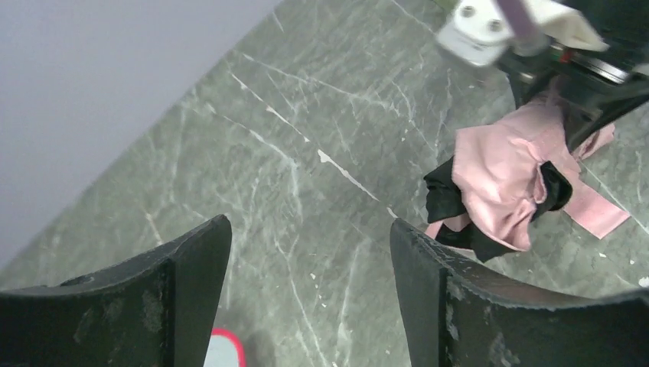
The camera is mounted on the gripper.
### does pixel (216,146) sit further than 10in away from the lens
yes

### does pixel (577,50) sit further than 3in away from the lens
yes

### does the umbrella located at (505,187) sit further than 16in away from the lens
no

### does pixel (611,37) sit further than 6in away from the lens
yes

### does pixel (422,151) sit further than 30in away from the lens
no

### does pixel (251,222) sit further than 8.9in away from the lens
yes

### Given 10in, is pixel (134,107) nearer the camera than that?
no

### Does pixel (451,142) fall at a range of less than 30in from the camera?
yes

